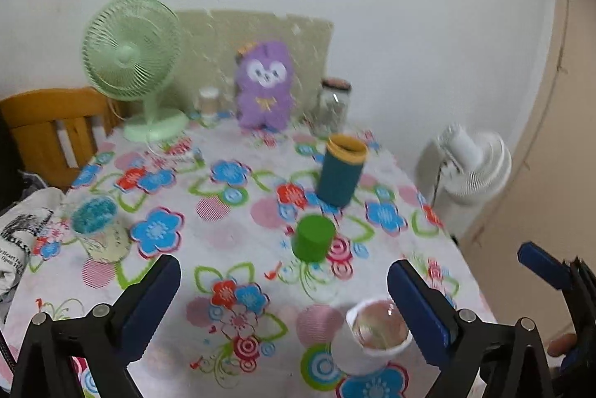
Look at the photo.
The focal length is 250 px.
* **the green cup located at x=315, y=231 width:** 0.047m
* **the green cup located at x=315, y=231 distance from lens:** 0.313m
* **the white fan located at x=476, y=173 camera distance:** 0.639m
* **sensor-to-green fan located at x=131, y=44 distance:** 0.348m
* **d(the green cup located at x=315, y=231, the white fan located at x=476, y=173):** 0.670m
